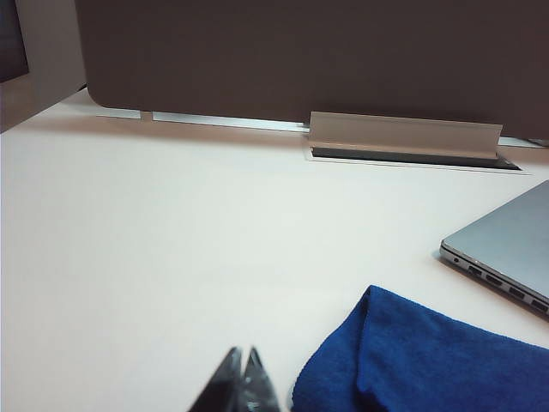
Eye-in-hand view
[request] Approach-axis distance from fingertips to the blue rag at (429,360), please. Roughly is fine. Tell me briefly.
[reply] Approx. 5 inches.
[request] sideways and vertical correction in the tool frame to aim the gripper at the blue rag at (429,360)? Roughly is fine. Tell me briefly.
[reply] Move 5 inches to the right and 6 inches down.
